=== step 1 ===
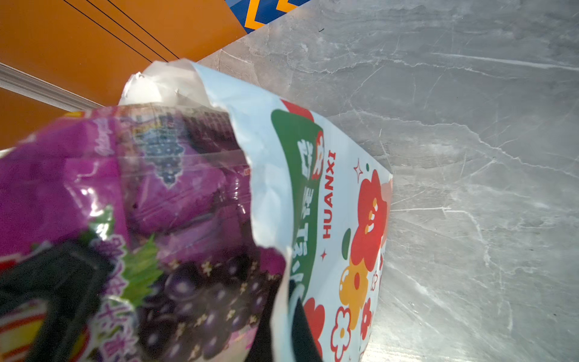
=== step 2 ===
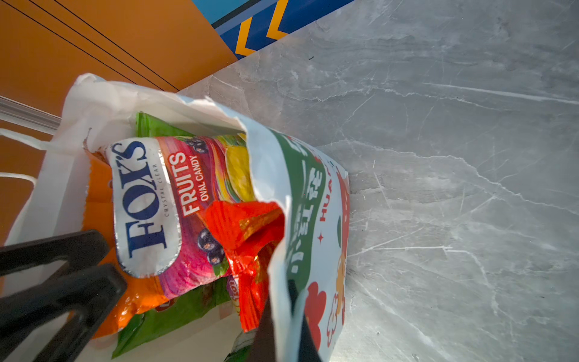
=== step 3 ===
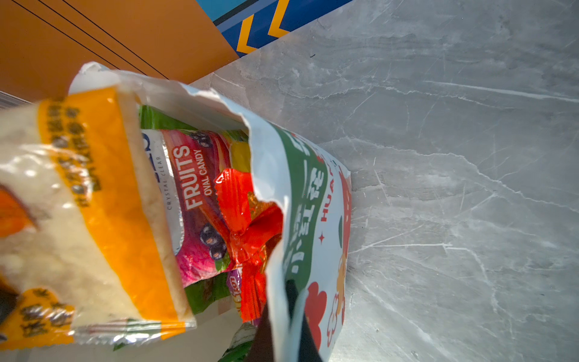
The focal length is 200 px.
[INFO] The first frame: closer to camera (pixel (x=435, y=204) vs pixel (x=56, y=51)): Pixel (x=435, y=204).
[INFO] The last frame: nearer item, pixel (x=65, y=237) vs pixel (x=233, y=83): Pixel (x=65, y=237).
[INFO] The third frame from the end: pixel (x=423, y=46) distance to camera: 30.4 centimeters.
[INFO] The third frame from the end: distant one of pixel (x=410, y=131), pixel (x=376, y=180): Pixel (x=410, y=131).
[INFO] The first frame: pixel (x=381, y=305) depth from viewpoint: 26.9 centimeters.
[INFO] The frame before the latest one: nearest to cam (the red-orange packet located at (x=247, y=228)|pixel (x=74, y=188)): The red-orange packet located at (x=247, y=228).
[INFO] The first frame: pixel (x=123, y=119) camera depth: 8.4 centimeters.
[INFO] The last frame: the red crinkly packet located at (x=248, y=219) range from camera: 10.7 centimeters.
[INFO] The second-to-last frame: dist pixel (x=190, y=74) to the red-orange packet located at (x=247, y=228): 53.4 centimeters.
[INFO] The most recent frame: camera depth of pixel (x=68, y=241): 7.7 centimeters.
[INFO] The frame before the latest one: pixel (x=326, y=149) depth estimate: 33.1 centimeters.
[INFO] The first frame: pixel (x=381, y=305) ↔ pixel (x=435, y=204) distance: 14.3 centimeters.
